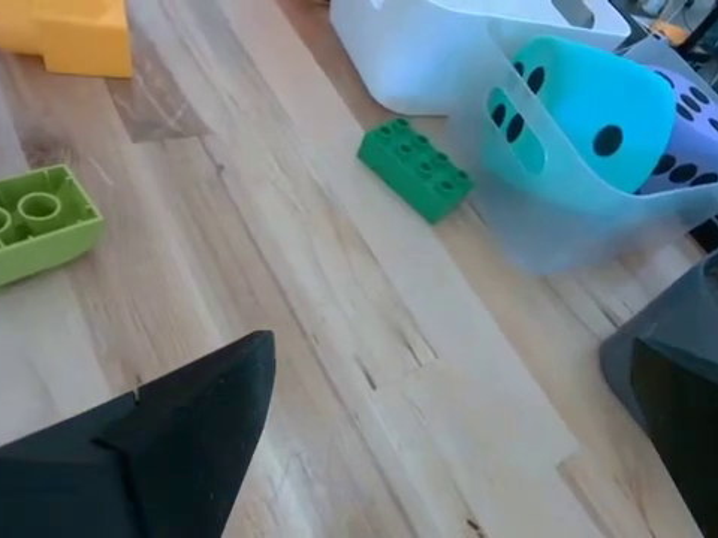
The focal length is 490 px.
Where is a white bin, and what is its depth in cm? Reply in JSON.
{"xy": [569, 233], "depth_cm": 26.2}
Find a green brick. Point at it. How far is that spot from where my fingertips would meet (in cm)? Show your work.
Where the fingertips would meet: pixel (456, 353), depth ~ 10.9 cm
Green brick: pixel (413, 166), depth ~ 27.9 cm
Ahead = object depth - fingertip depth = 27.9 - 10.9 = 17.0 cm
Right of the fingertips ~ -0.8 cm
Down from the fingertips ~ -7.8 cm
Straight-line distance = sqrt(ahead**2 + right**2 + down**2) = sqrt(17.0**2 + (-0.8)**2 + (-7.8)**2) = 18.7 cm
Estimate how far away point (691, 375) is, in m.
0.086
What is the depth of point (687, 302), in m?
0.218
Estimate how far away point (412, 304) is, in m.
0.249
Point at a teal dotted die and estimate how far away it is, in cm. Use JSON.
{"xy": [606, 97], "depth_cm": 24.9}
